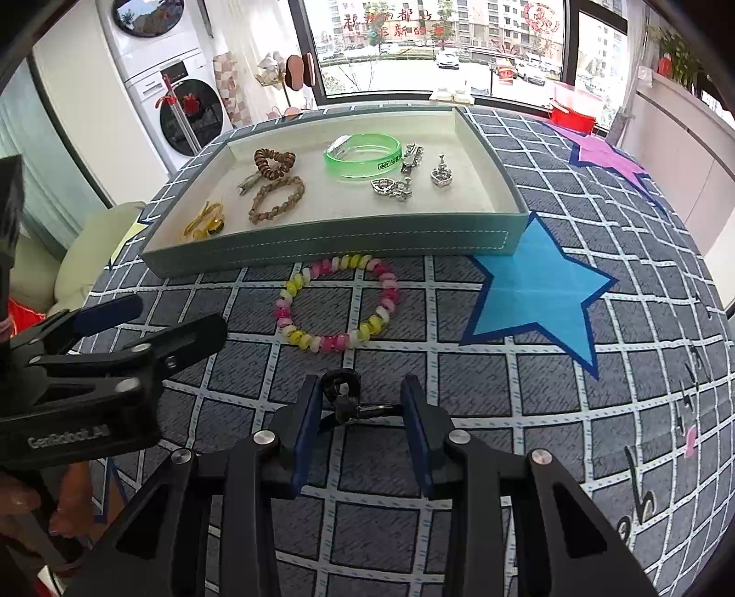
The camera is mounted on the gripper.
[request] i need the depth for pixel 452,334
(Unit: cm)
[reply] Approximately 14.4cm.
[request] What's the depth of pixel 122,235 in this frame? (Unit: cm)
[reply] 43.6cm.
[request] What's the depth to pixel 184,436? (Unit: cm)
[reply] Depth: 13.1cm.
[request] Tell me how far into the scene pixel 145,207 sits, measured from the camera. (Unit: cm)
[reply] It's 30.2cm away.
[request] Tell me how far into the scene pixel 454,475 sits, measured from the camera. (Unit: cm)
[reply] Close to 6.6cm.
